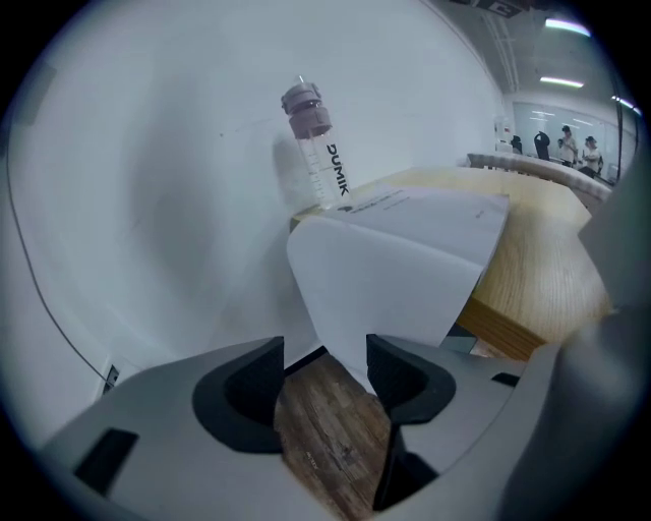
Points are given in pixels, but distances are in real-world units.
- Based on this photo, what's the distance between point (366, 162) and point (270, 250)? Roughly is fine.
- approximately 0.44m
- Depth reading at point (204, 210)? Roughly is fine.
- approximately 0.31m
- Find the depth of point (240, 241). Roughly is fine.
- approximately 0.38m
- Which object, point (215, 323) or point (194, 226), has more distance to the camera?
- point (215, 323)
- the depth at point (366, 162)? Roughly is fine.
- approximately 0.47m
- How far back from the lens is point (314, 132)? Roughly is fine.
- approximately 0.25m
